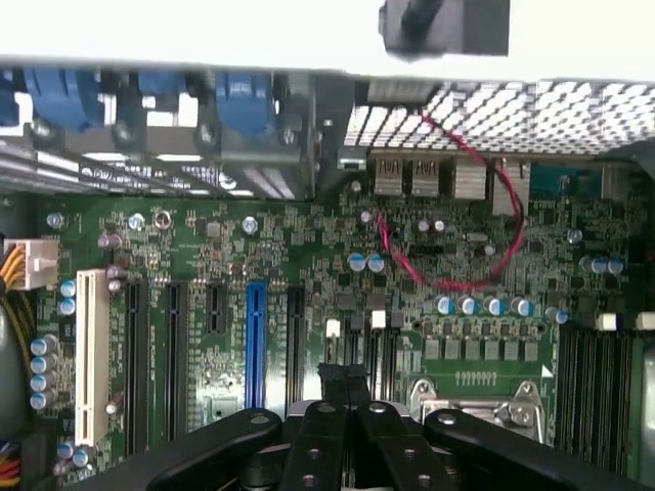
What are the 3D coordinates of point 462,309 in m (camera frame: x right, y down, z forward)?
(0.068, 0.030, 0.203)

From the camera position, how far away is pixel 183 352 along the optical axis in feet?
0.68

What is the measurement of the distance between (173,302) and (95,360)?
4.7 centimetres

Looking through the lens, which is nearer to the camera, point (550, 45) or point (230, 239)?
point (550, 45)

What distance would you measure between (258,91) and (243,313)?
0.14m

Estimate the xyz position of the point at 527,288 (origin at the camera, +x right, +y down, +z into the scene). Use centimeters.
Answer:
(10.6, 2.0, 21.2)

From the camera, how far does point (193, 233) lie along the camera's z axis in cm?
20.8

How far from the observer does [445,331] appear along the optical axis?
210 mm

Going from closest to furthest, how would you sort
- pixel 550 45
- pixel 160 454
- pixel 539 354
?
pixel 550 45, pixel 160 454, pixel 539 354

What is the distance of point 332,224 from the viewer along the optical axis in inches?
8.23

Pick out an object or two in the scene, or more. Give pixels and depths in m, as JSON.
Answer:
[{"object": "green motherboard", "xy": [308, 266], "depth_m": 0.209}, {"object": "CPU socket bracket", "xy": [476, 402], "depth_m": 0.209}]

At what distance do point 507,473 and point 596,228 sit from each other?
0.17m

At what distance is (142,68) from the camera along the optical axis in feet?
0.20

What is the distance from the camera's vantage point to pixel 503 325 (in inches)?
8.30

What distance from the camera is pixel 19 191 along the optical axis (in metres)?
0.20

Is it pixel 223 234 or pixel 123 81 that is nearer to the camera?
pixel 123 81

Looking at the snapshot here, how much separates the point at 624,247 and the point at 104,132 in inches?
9.61

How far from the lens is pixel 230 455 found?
89mm
